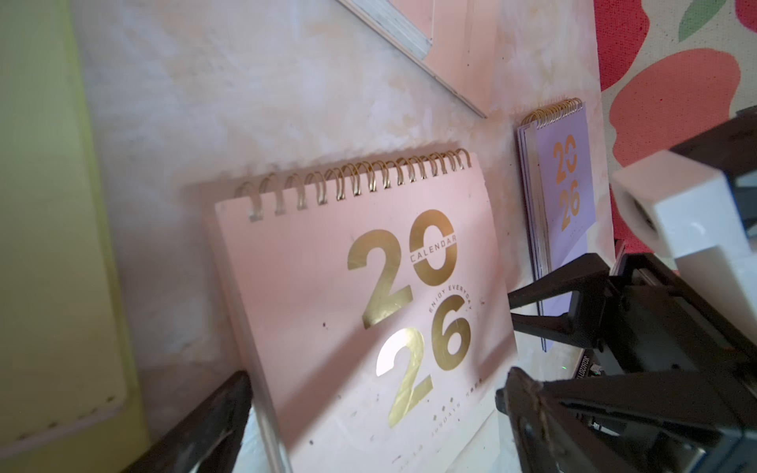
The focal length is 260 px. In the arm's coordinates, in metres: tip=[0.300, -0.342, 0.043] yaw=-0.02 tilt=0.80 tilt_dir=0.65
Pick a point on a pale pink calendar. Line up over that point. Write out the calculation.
Pale pink calendar: pixel (361, 267)
Going straight down, the gripper lands at: (358, 370)
Offset right in the picture ≈ 0.003 m
Offset up in the picture ≈ 0.037 m
Picture right, in the arm's axes = (cos(yaw), sin(yaw)) = (cos(-0.02), sin(-0.02)) = (1.000, -0.020)
Picture up, in the arm's axes = (-sin(yaw), cos(yaw)) = (0.020, 1.000)
Move = offset right * picture right + offset up * picture up = 0.003 * (1.000, -0.020) + 0.037 * (0.020, 1.000) = (0.004, 0.037) m
New position = tip + move = (0.300, -0.342) + (0.004, 0.037) = (0.304, -0.305) m
Length of the move = sqrt(0.004^2 + 0.037^2) = 0.037 m
Already lined up (within 0.02 m)? 0.037 >= 0.02, so no
